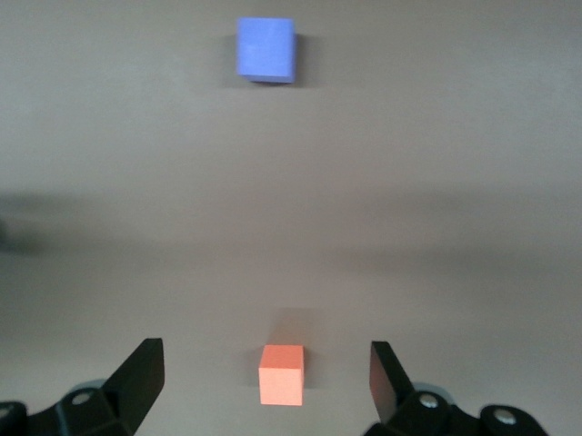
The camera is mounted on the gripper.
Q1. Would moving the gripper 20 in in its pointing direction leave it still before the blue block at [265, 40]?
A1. no

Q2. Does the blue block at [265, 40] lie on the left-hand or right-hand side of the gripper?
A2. left

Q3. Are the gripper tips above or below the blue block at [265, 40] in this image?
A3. below

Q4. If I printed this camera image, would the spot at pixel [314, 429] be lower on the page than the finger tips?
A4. yes

